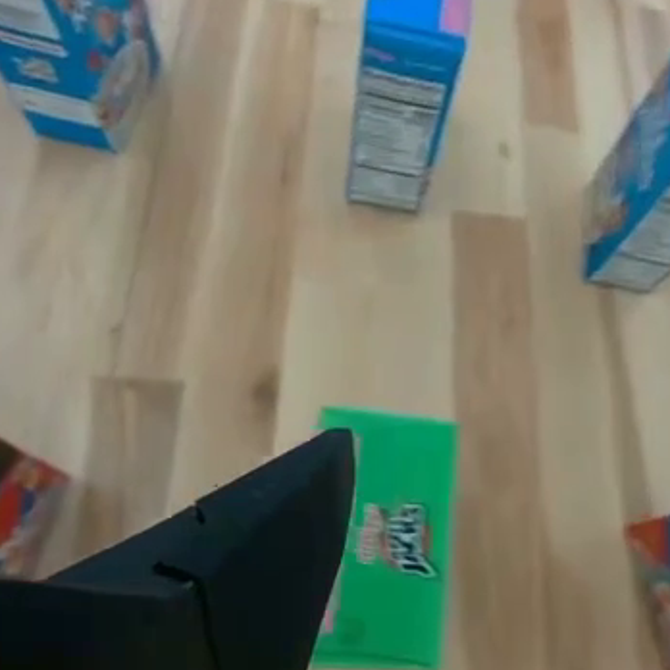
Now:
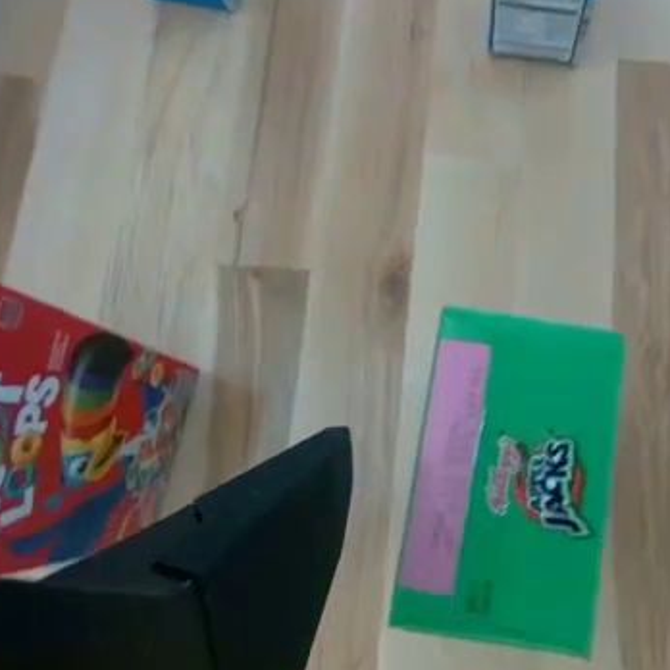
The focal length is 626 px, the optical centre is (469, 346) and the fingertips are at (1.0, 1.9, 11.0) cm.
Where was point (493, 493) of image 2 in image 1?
[361, 548]
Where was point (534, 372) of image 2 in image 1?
[392, 454]
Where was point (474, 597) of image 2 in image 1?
[350, 633]
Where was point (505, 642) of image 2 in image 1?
[371, 666]
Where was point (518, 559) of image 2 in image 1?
[382, 597]
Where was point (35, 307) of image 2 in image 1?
out of view
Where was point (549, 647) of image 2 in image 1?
[406, 667]
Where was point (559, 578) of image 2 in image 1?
[413, 610]
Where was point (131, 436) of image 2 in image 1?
[3, 540]
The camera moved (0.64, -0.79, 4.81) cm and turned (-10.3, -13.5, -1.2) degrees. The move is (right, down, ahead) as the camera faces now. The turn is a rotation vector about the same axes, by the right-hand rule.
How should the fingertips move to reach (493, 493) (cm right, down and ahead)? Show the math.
In image 1: (361, 548)
Lens distortion: small
Without the rotation = (361, 548) rotated by (10.3, 13.5, 1.2) degrees = (508, 427)
Disparity in y = 427 - 493 = -66 px
Pixels from centre = 427 - 346 = 81 px
Depth = (focal length * move down - pixels from centre * move ahead) / disparity = (626 * (-0.79) - 81 * 4.81) / (-66) = (-494.54 - 389.61) / (-66) = -884.15 / (-66) = 13.4 cm
Right of the camera = (x - centre x) * depth / focal length = (493 - 469) * 13.4 / 626 = 0.5 cm
Down from the camera = (y - centre y) * depth / focal length = (493 - 346) * 13.4 / 626 = 3.1 cm
Offset = (right, down, depth) - fingertips = (0.5, 3.1, 13.4) - (1.0, 1.9, 11.0) = (-0.5, 1.2, 2.4) cm
Would the fingertips close on that exact spot? no
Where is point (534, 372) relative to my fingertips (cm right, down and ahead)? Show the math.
In image 1: (392, 454)
Lens distortion: small
Without the rotation = (392, 454) rotated by (10.3, 13.5, 1.2) degrees = (540, 340)
Disparity in y = 340 - 372 = -32 px
Pixels from centre = 340 - 346 = -6 px
Depth = (focal length * move down - pixels from centre * move ahead) / disparity = (626 * (-0.79) - (-6) * 4.81) / (-32) = (-494.54 - (-28.86)) / (-32) = -465.68 / (-32) = 14.6 cm
Right of the camera = (x - centre x) * depth / focal length = (534 - 469) * 14.6 / 626 = 1.5 cm
Down from the camera = (y - centre y) * depth / focal length = (372 - 346) * 14.6 / 626 = 0.6 cm
Offset = (right, down, depth) - fingertips = (1.5, 0.6, 14.6) - (1.0, 1.9, 11.0) = (0.5, -1.3, 3.6) cm
Would the fingertips close on that exact spot? no
